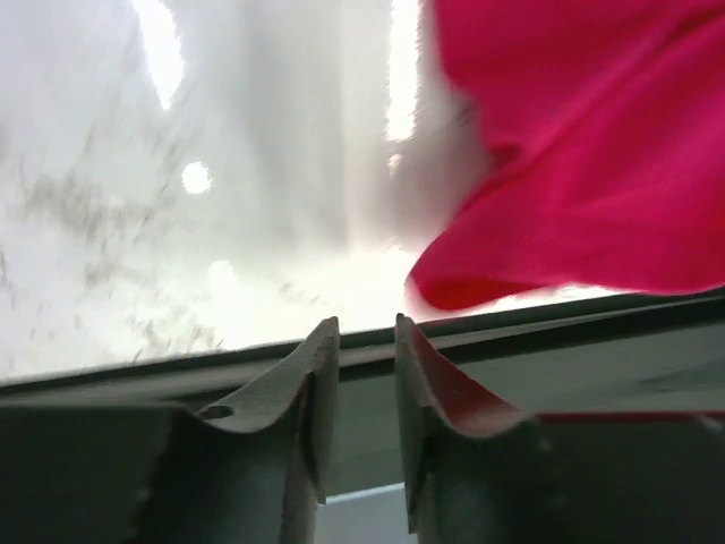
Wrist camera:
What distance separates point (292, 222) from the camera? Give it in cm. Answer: ~16 centimetres
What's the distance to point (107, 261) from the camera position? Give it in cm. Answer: ~16 centimetres
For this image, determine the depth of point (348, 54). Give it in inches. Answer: ~5 inches
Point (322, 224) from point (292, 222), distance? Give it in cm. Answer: ~1 centimetre
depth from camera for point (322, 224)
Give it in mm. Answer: ~168 millimetres
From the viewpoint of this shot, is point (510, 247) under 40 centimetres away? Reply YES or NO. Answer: YES
